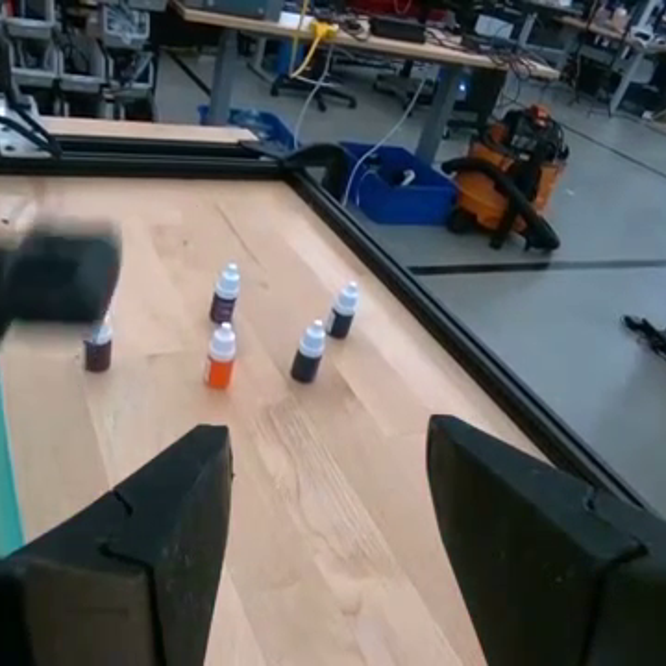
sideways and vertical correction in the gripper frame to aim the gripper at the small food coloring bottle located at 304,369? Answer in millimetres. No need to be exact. right 11, down 119
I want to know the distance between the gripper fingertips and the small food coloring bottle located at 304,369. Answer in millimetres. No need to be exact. 326
